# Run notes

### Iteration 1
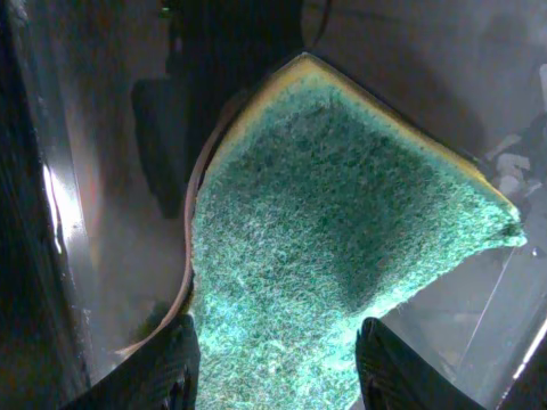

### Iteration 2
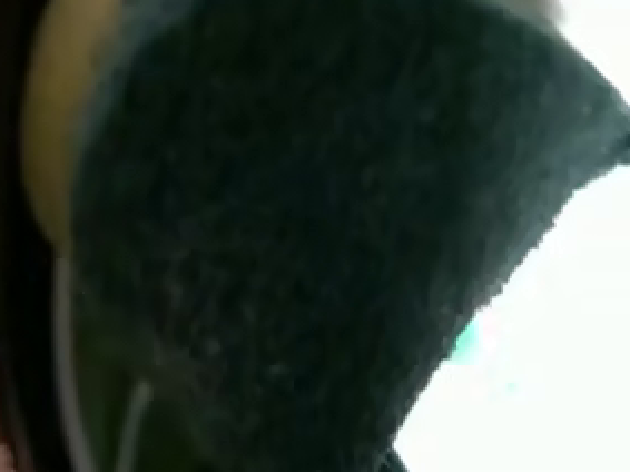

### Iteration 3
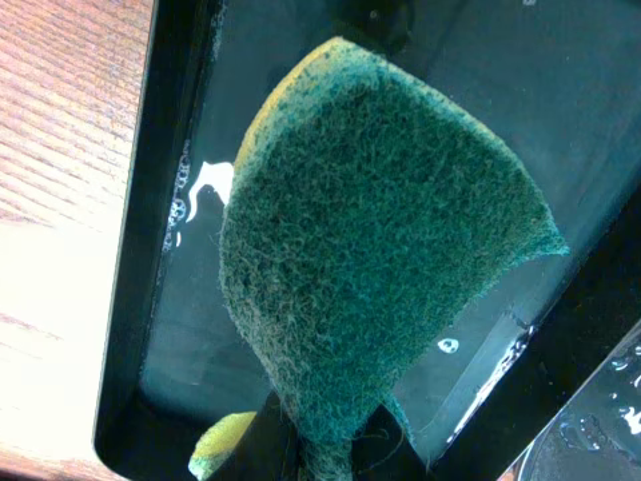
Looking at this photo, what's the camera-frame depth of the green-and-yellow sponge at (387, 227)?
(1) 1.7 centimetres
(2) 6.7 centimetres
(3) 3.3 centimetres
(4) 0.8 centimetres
2
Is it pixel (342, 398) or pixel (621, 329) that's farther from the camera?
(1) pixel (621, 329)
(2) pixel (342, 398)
1
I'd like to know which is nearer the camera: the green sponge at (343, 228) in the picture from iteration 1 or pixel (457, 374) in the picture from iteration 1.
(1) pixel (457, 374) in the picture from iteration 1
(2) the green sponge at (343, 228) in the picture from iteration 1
2
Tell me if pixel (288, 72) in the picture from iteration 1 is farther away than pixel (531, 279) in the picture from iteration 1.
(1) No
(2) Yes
1
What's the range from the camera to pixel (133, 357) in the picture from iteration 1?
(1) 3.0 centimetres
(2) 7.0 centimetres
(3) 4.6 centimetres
2
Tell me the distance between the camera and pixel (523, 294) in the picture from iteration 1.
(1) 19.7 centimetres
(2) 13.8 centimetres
2
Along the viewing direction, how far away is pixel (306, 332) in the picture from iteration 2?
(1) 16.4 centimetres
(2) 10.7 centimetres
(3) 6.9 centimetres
3
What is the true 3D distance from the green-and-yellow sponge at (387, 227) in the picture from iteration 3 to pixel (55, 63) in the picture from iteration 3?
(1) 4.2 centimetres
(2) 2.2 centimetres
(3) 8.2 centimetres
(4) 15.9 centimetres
4
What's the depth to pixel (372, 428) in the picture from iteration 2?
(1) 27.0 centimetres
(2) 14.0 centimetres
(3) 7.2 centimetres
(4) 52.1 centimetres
3
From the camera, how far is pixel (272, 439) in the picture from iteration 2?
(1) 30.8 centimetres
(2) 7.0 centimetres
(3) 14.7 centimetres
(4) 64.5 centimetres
2
